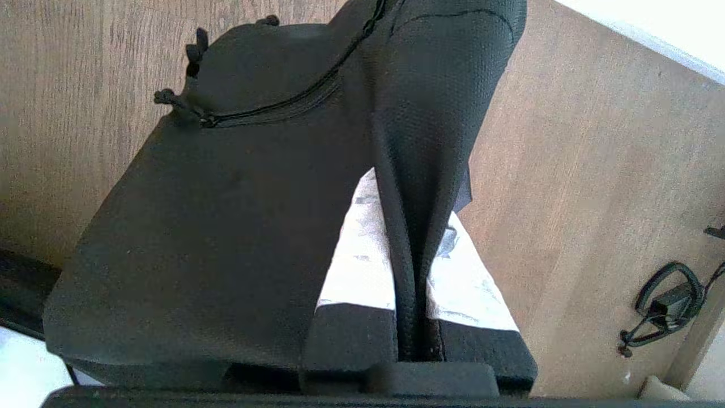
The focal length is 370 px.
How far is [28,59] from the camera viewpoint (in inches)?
17.66

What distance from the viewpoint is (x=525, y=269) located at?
0.915 meters

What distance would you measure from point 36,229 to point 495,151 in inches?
31.96

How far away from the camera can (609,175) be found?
2.965 feet

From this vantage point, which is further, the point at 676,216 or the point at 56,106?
the point at 676,216

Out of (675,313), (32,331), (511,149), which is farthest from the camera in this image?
(675,313)

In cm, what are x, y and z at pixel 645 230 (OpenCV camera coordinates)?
(77.4, 6.9, 99.8)

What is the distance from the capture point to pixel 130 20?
478mm

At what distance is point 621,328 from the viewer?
3.594 feet

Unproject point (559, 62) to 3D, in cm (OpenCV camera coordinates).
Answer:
(41.6, -30.6, 77.7)

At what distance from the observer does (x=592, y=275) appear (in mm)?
983

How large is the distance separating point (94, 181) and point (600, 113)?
1000 millimetres

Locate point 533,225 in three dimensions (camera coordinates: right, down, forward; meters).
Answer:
(0.408, 0.049, 0.882)

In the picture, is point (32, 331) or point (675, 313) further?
point (675, 313)

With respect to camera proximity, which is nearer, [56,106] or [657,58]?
[56,106]

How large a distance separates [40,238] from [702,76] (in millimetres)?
1388

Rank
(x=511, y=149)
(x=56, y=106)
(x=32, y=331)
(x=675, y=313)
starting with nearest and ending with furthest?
(x=32, y=331) → (x=56, y=106) → (x=511, y=149) → (x=675, y=313)

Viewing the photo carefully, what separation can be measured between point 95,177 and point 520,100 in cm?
78.8

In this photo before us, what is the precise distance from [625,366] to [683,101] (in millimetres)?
825

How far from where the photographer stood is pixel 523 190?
84.9cm

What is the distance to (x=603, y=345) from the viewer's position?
1.095 meters

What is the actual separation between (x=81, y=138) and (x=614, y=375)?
1508 mm

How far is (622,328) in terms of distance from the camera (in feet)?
3.606
